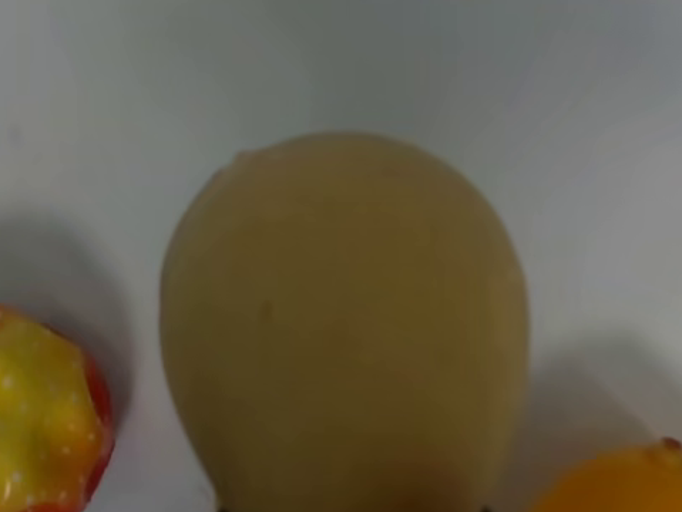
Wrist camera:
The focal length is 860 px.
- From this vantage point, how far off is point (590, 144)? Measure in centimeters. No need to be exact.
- 24 cm
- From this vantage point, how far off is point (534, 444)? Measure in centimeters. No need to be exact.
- 24 cm
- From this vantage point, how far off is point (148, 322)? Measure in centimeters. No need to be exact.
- 26 cm
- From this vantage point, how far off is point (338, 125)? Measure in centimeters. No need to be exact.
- 25 cm
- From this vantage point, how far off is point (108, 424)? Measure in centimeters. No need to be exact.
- 23 cm
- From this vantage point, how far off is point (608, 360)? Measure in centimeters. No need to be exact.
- 24 cm
